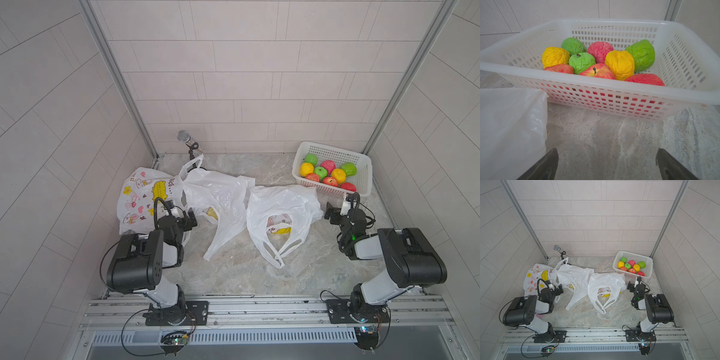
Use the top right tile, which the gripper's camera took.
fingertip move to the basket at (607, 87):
1 mm left, then 45 mm up, then 36 mm forward
